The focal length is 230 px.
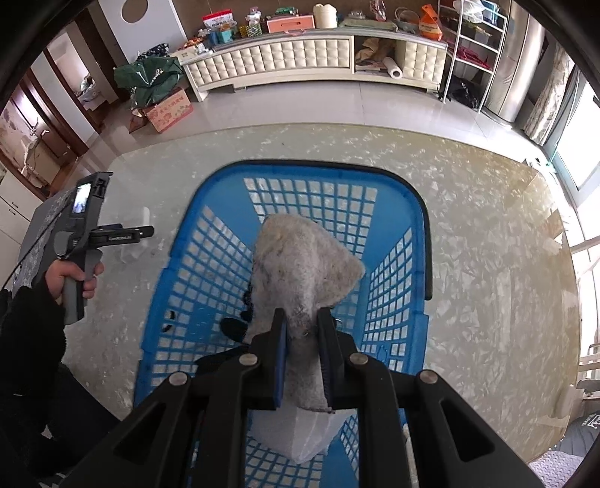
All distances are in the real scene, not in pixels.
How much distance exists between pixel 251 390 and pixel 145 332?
0.346ft

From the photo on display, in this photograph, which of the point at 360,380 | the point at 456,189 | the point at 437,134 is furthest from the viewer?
the point at 437,134

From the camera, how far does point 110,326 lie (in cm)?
25.5

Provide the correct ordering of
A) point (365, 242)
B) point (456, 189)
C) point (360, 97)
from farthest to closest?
1. point (360, 97)
2. point (456, 189)
3. point (365, 242)

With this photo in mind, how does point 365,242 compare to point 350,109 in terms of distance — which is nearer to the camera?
point 365,242

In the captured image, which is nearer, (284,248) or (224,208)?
(284,248)

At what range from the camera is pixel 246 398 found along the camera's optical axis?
6.2 centimetres

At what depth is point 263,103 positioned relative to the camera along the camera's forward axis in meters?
1.101

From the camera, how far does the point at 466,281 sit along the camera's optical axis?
0.729 feet

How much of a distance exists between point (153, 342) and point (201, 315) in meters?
0.056

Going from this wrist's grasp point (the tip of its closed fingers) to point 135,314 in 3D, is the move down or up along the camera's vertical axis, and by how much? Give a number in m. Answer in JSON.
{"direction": "down", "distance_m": 0.047}

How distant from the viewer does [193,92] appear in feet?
3.934

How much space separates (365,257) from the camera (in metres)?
0.222

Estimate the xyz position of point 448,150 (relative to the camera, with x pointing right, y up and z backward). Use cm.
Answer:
(24.9, 17.9, -30.3)

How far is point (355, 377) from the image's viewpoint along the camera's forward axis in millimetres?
69

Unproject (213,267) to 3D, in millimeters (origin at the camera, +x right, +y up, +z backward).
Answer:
(-75, -10, -186)

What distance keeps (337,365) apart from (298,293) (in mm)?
45

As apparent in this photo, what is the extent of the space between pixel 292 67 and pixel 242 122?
50.0 cm

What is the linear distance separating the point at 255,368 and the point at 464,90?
1.727 meters

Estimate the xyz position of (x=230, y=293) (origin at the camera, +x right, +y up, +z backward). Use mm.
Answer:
(-68, -36, -212)

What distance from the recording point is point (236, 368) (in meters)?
0.069

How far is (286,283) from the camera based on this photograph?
0.371 ft

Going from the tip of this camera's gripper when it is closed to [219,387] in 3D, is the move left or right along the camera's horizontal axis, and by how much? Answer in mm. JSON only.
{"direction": "left", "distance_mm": 27}

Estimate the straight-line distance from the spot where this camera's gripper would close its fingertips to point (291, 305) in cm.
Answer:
2.2

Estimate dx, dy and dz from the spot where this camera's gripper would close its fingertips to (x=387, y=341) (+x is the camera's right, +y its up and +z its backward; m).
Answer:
(0.057, -0.022, -0.012)

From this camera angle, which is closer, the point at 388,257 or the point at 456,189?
the point at 388,257

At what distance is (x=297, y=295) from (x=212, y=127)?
1.316 m
